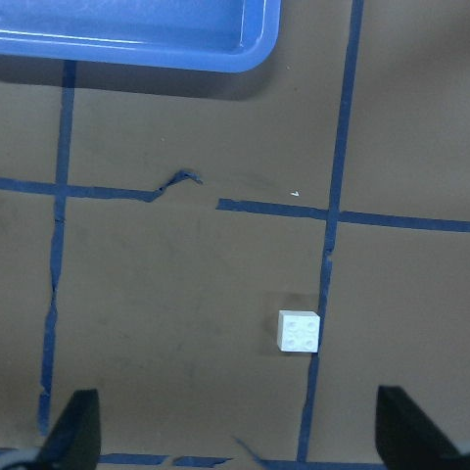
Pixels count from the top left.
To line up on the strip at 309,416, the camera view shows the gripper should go down.
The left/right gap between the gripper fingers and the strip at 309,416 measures 8.6 cm right.
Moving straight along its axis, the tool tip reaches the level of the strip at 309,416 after 24.6 cm.
